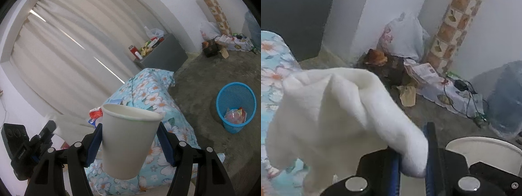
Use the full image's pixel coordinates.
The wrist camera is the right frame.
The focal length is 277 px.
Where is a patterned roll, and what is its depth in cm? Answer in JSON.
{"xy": [462, 17], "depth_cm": 149.4}
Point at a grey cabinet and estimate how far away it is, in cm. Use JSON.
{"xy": [268, 11], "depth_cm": 98.5}
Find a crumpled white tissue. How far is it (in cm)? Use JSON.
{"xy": [339, 119], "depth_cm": 9.8}
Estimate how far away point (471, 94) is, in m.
1.535
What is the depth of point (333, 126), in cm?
10.0
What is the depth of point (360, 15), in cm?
138.8
